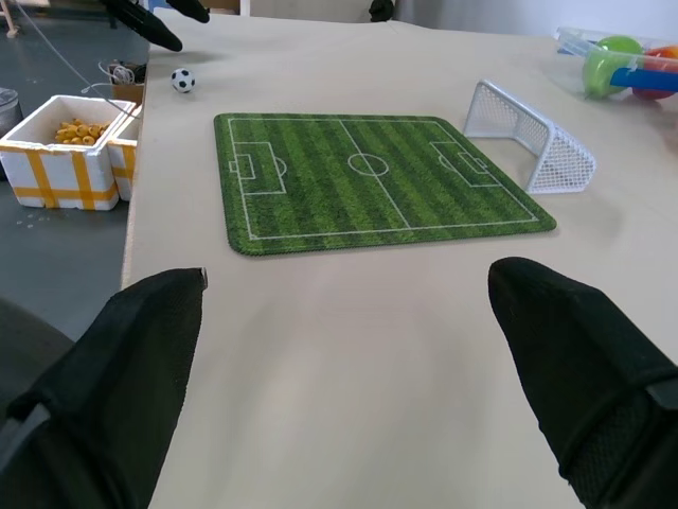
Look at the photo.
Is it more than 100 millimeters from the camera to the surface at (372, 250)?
yes
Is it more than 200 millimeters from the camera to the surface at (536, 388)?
no
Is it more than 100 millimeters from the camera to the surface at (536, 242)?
yes
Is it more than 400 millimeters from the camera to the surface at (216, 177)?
no
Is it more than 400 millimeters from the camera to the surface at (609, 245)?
no
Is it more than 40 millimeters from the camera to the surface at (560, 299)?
yes
